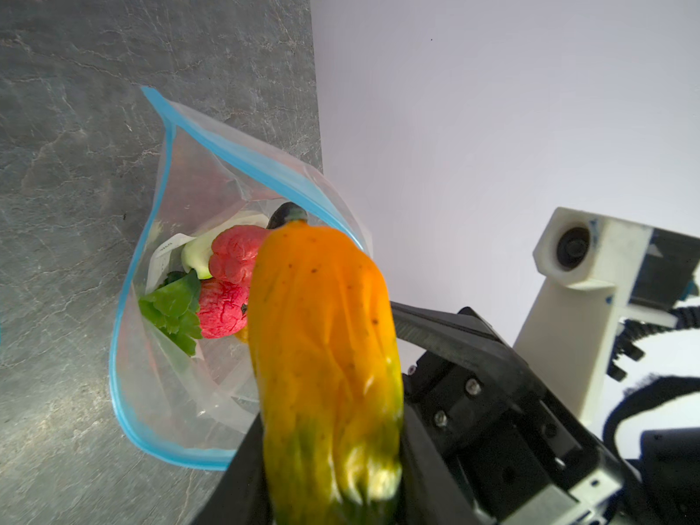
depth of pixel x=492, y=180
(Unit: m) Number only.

0.526

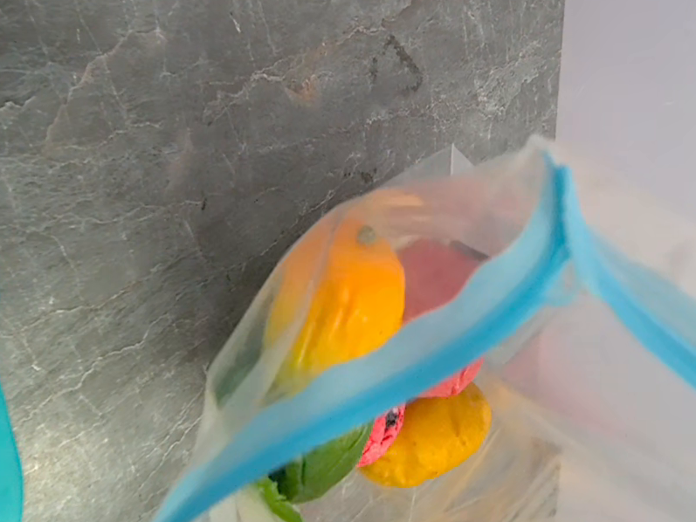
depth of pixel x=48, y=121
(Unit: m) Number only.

0.214

